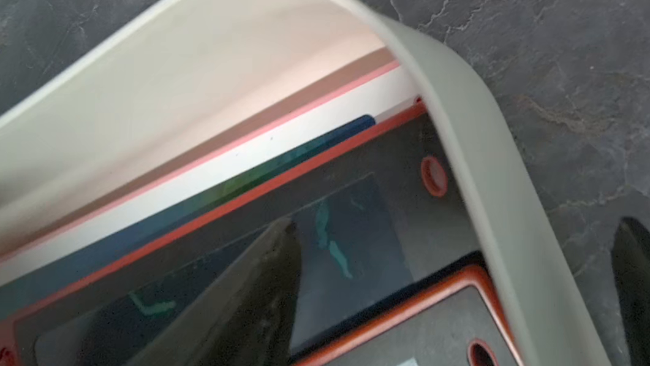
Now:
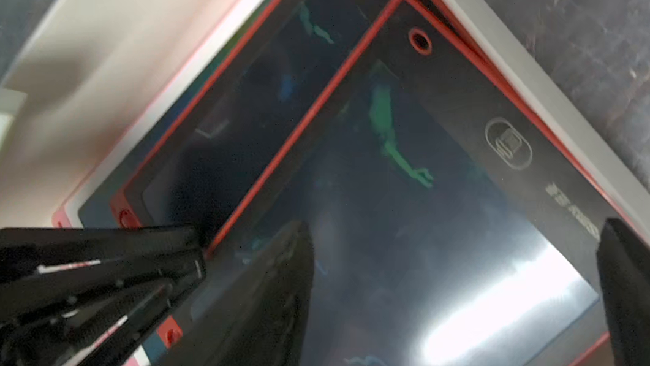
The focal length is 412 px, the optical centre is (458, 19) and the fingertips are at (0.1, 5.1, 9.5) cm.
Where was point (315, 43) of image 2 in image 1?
[325, 265]
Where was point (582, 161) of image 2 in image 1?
out of view
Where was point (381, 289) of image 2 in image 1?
out of view
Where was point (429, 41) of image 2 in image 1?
out of view
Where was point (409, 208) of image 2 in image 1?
out of view
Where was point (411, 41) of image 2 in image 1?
[469, 353]
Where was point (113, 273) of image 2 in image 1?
out of view
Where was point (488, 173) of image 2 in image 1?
out of view
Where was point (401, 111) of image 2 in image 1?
out of view
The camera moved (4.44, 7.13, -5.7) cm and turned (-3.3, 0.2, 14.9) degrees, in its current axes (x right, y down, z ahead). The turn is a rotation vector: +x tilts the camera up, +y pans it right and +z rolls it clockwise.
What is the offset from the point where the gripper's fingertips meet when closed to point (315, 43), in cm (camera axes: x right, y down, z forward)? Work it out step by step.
Match in image 1: (325, 265)
Lens distortion: small
Without the rotation = (325, 265) rotated by (3.3, -0.2, -14.9) degrees = (390, 259)
Disparity in y = 259 - 43 = 216 px
Pixels from centre = 259 - 19 = 240 px
Depth = (focal length × move down - pixels from centre × move ahead) / disparity = (412 × 7.13 - 240 × (-5.7)) / 216 = (2937.56 - (-1368)) / 216 = 4305.56 / 216 = 19.9 cm
Right of the camera = (x - centre x) × depth / focal length = (315 - 458) × 19.9 / 412 = -6.9 cm
Down from the camera = (y - centre y) × depth / focal length = (43 - 19) × 19.9 / 412 = 1.2 cm
Offset = (right, down, depth) - fingertips = (-6.9, 1.2, 19.9) - (0.1, 5.1, 9.5) = (-7.0, -3.9, 10.4) cm
Would closing now pinch that exact spot? no
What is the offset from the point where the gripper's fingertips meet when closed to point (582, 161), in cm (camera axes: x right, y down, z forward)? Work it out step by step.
Match in image 1: out of view, so can't triangulate
Depth by eye ≈ 15.2 cm
Right of the camera ≈ 4.6 cm
Down from the camera ≈ 4.9 cm
Offset = (right, down, depth) - fingertips = (4.6, 4.9, 15.2) - (0.1, 5.1, 9.5) = (4.5, -0.2, 5.7) cm
Would closing now pinch that exact spot? no
